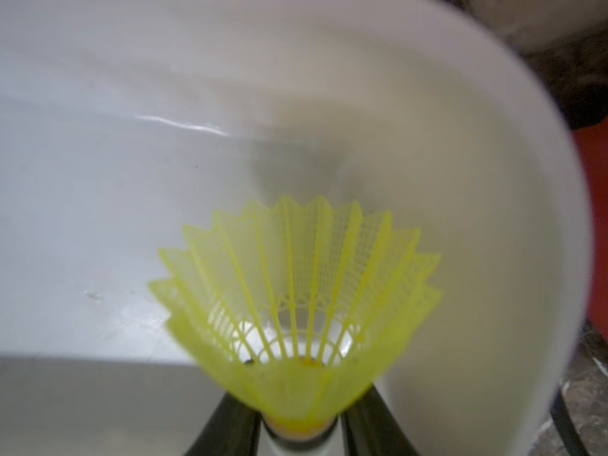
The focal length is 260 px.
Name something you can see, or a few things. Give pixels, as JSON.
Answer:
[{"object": "yellow-green shuttlecock", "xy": [293, 295]}]

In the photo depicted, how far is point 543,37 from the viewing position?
0.280ft

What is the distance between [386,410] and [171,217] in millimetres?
90

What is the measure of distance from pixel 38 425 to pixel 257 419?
112mm

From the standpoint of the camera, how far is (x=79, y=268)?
0.094 m

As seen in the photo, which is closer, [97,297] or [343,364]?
[343,364]

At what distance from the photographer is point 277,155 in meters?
0.090

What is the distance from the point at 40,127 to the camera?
78 mm

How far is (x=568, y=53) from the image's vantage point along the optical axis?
10.1 centimetres

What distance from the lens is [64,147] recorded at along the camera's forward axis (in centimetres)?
8.1

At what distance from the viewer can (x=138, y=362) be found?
4.30 inches

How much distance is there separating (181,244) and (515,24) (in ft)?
0.444

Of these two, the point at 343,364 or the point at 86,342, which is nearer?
the point at 343,364

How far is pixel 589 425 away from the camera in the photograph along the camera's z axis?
0.161 meters

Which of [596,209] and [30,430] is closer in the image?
[596,209]

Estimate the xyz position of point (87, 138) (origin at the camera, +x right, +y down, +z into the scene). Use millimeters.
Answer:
(-69, -27, 81)

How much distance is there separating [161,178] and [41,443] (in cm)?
12.5

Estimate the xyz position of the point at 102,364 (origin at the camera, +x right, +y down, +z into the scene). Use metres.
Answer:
(-0.085, 0.054, 0.107)
